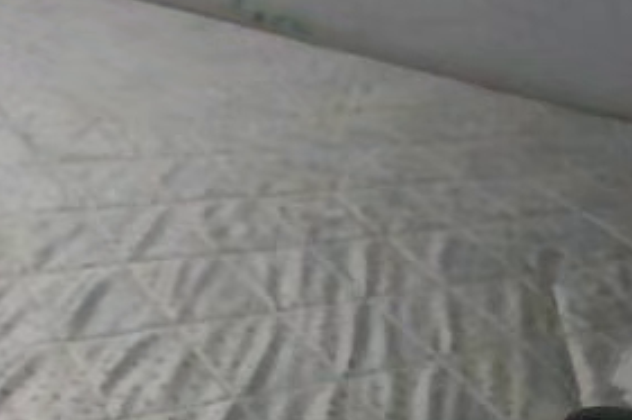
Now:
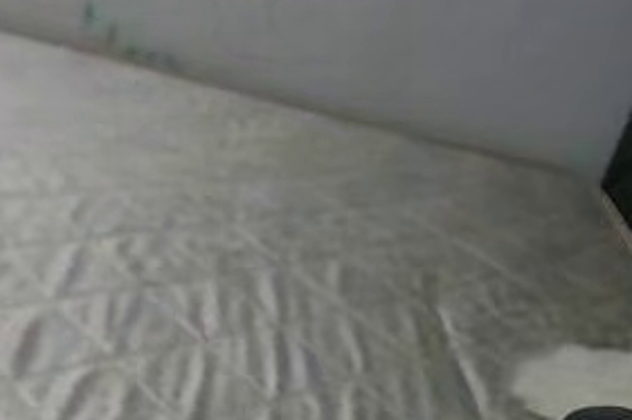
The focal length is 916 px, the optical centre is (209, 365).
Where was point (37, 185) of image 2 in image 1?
[133, 148]
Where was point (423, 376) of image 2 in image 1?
[521, 359]
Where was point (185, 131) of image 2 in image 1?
[302, 97]
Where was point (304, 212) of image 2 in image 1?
[417, 181]
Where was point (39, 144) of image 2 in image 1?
[144, 109]
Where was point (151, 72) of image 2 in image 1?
[278, 38]
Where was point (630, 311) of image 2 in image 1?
out of view
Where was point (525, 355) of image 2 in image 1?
out of view
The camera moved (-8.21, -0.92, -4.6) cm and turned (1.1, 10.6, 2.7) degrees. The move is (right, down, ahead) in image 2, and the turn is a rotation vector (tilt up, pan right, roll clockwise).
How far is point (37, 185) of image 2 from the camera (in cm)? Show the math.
Match in image 1: (133, 148)
Lens distortion: small
Corrected for the turn = (133, 148) rotated by (-1.1, -10.6, -2.7) degrees = (-52, 167)
Shift in x = -52 − 37 = -89 px
Pixels from centre = -52 − 209 = -261 px
Depth = (focal length × move right − pixels from centre × move ahead) / shift = (916 × (-8.21) − (-261) × (-4.6)) / (-89) = (-7520.36 − 1200.6) / (-89) = -8720.96 / (-89) = 98.0 cm
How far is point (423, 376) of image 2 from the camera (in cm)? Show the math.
Match in image 1: (521, 359)
Lens distortion: small
Corrected for the turn = (521, 359) rotated by (-1.1, -10.6, -2.7) degrees = (341, 366)
Shift in x = 341 − 423 = -82 px
Pixels from centre = 341 − 209 = 132 px
Depth = (focal length × move right − pixels from centre × move ahead) / shift = (916 × (-8.21) − 132 × (-4.6)) / (-82) = (-7520.36 − (-607.2)) / (-82) = -6913.16 / (-82) = 84.3 cm
